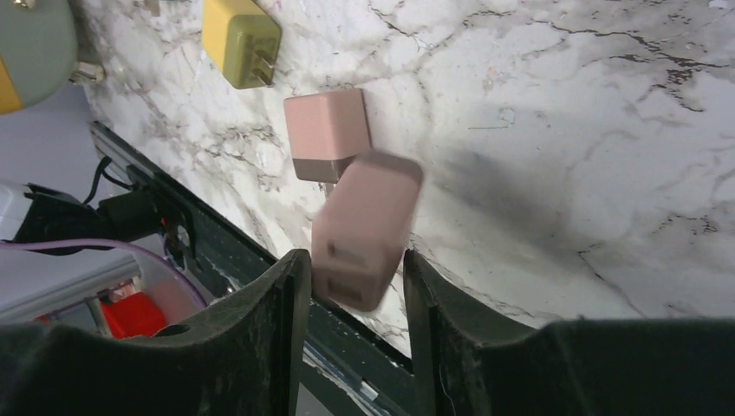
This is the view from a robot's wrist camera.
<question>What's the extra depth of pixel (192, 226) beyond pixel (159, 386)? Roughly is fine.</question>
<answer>about 15 in</answer>
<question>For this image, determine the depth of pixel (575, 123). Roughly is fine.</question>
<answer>about 5 in</answer>
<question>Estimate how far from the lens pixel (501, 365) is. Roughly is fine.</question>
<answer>about 2 in</answer>
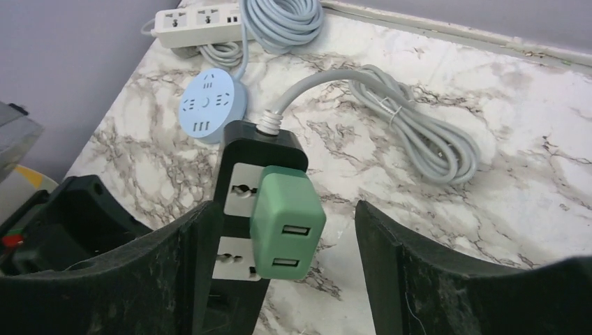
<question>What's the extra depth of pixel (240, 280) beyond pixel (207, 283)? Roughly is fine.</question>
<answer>about 3 in</answer>
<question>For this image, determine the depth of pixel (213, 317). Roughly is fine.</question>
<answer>about 8 in</answer>
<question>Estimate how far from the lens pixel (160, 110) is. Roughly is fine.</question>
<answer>about 21 in</answer>
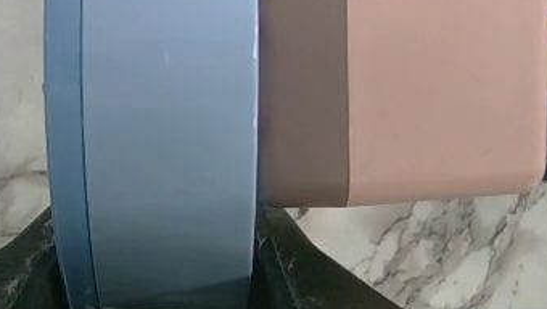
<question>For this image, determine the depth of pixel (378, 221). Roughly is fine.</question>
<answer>about 16 in</answer>
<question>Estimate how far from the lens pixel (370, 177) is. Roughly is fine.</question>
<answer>about 4 in</answer>
